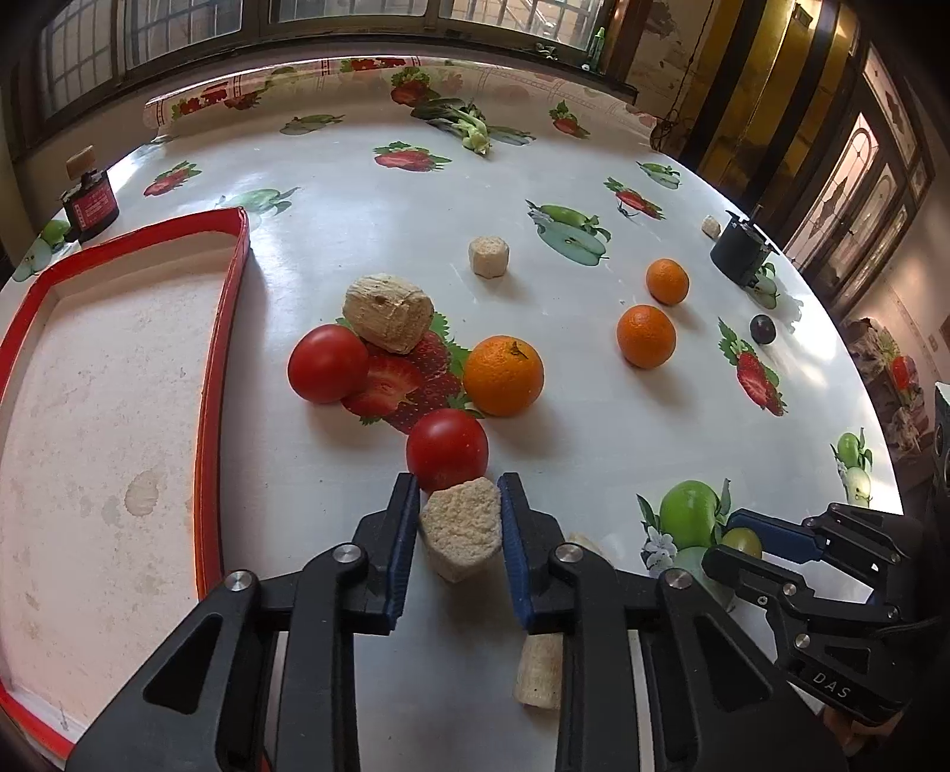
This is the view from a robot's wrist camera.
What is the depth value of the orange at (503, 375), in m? Somewhere near 0.145 m.
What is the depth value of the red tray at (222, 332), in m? Somewhere near 0.138 m.
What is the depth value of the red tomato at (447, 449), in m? Somewhere near 0.121 m.
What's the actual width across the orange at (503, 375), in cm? Maybe 3.4 cm.
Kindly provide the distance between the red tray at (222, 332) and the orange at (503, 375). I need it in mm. Around 125 mm.
